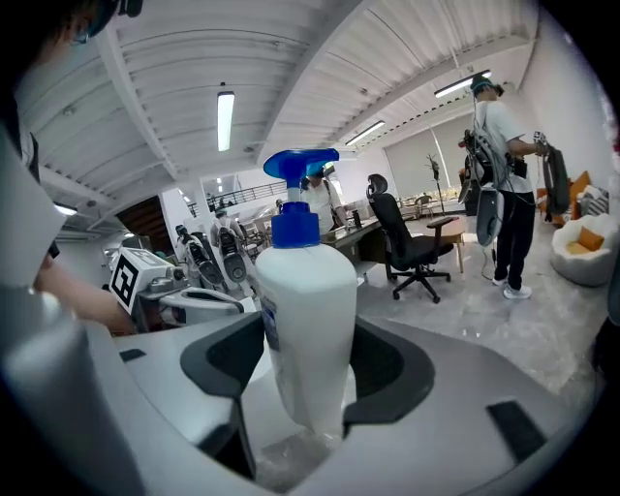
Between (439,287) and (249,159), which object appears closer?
(439,287)

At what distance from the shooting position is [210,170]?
272.5 cm

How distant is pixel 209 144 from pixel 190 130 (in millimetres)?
581

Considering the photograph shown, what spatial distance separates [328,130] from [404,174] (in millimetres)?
2824

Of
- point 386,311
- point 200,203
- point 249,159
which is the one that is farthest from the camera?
point 249,159

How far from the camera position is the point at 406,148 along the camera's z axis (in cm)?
357.0

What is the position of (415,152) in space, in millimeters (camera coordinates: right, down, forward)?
(3220, -2786, 3402)

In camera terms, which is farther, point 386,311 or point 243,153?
point 243,153

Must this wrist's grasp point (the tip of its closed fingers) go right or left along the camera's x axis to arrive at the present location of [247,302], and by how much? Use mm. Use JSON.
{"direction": "left", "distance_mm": 448}

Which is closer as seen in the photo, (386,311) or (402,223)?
(402,223)

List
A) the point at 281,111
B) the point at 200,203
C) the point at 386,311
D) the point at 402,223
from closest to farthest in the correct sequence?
the point at 402,223 < the point at 386,311 < the point at 281,111 < the point at 200,203

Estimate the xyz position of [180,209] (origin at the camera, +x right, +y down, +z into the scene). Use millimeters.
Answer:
(-3706, -1026, 3414)

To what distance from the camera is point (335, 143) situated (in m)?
3.46

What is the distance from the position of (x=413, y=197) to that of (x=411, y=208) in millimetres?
406

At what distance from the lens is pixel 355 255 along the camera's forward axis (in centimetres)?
179.6

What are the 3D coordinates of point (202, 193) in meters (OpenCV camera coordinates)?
(-2.288, -1.126, 2.697)

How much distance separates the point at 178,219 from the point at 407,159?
6856 millimetres

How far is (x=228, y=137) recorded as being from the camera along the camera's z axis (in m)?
1.74

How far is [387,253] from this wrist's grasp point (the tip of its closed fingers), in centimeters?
143.2

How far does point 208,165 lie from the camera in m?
2.69

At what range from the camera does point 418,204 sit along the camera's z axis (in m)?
3.79

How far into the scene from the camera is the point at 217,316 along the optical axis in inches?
6.16

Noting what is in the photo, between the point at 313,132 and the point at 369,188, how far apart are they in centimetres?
279.0

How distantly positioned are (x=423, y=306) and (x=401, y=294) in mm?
281

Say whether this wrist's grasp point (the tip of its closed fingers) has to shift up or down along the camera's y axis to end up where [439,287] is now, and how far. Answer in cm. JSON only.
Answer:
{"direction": "down", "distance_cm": 37.1}

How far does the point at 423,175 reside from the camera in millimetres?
3478

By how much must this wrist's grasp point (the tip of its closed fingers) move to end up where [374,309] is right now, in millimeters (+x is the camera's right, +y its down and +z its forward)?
(647, 572, 1175)
